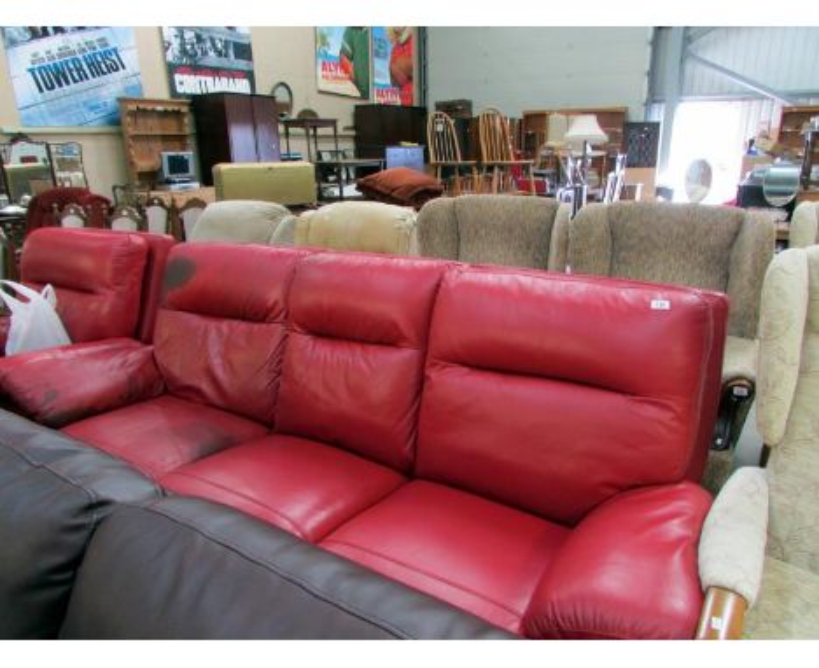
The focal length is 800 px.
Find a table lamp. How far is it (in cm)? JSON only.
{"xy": [581, 146], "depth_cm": 457.3}
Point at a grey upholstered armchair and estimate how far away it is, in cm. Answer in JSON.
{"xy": [688, 263], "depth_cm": 290.7}
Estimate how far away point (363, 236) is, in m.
3.290
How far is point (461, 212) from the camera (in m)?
3.288
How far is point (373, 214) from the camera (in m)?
3.317
